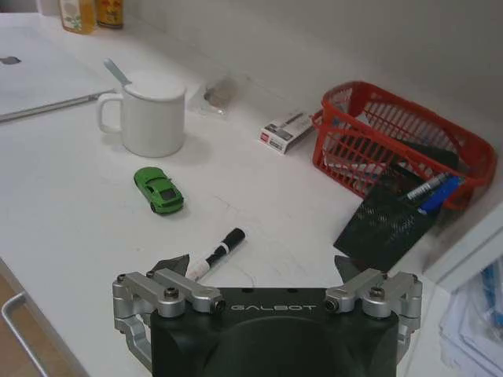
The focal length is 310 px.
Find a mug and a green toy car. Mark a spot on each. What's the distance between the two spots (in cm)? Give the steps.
Mug: pixel (152, 101), depth: about 39.4 cm
Green toy car: pixel (165, 198), depth: about 36.9 cm
Difference in the image plane: about 12.6 cm
Depth difference = 39.4 - 36.9 = 2.5 cm
Total distance = sqrt(difference in the image plane^2 + depth difference^2) = sqrt(12.6^2 + 2.5^2) = 12.8 cm
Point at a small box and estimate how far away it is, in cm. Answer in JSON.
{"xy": [285, 131], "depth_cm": 55.0}
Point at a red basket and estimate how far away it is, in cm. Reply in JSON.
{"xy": [404, 133], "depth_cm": 55.5}
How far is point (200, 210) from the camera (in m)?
0.397
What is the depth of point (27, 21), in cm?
69.7
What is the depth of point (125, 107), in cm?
40.8
